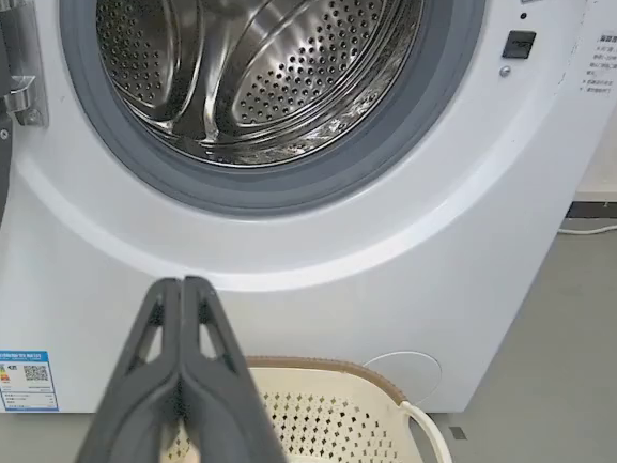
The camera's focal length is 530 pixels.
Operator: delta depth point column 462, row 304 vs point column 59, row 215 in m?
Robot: 0.15 m.
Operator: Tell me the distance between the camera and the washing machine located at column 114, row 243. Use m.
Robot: 0.49 m.
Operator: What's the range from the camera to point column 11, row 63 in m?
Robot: 0.38 m.
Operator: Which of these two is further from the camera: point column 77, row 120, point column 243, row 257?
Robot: Point column 243, row 257.
